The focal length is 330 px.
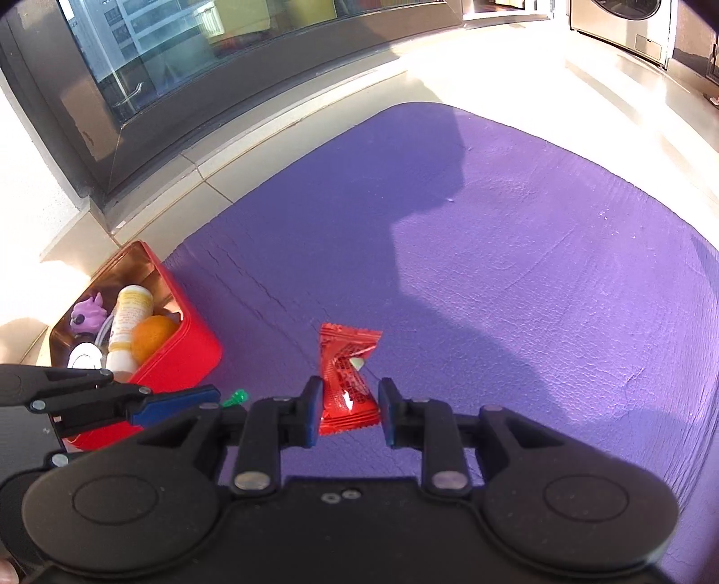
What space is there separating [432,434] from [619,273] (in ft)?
1.068

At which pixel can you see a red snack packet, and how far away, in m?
[348, 377], 0.140 m

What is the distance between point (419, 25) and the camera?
27.93 inches

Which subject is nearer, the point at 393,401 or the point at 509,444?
the point at 509,444

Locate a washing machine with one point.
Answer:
[624, 22]

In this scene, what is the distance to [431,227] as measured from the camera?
34.1 centimetres

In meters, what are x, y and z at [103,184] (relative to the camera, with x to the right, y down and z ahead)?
(-0.465, -0.228, 0.466)

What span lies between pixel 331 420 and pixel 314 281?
21.3 cm

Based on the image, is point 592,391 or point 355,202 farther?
point 355,202

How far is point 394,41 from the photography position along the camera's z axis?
70.2 centimetres

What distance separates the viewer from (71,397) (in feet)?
0.369

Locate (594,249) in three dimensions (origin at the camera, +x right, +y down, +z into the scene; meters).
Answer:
(0.259, -0.061, 0.286)

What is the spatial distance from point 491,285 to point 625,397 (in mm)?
164

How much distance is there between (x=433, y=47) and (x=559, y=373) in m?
0.900

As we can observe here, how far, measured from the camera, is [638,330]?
0.230 meters

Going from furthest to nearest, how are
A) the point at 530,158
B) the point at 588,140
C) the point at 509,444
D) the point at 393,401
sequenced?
the point at 588,140
the point at 530,158
the point at 393,401
the point at 509,444

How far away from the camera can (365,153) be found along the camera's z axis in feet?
1.458

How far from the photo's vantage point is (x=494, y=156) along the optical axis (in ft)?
1.301

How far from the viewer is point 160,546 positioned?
0.116 ft
